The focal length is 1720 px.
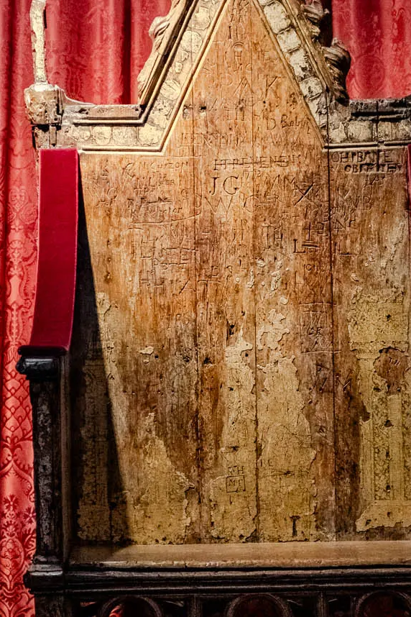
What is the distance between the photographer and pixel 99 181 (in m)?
4.33

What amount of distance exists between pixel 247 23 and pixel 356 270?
68 centimetres

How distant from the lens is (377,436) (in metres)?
4.29

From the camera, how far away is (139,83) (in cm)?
432

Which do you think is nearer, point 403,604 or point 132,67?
point 403,604

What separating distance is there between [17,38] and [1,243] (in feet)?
1.80

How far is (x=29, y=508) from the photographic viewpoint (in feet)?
14.9

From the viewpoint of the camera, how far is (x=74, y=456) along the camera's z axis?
13.9 feet

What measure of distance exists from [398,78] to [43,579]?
167 centimetres

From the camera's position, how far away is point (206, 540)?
14.1 feet

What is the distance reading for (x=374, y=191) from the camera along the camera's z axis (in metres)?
4.33

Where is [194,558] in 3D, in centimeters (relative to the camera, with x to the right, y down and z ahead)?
(-3, 59, 405)

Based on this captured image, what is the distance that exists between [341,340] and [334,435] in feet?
0.78

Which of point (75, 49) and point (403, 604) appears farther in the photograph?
point (75, 49)

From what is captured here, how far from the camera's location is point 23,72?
4590 mm

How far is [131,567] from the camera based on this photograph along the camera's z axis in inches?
154

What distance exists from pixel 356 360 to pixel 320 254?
0.93ft

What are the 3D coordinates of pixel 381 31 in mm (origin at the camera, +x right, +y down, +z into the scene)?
(473, -743, 4598)

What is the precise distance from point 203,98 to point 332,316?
0.64m

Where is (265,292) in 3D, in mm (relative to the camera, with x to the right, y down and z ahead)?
(151, -41, 4325)
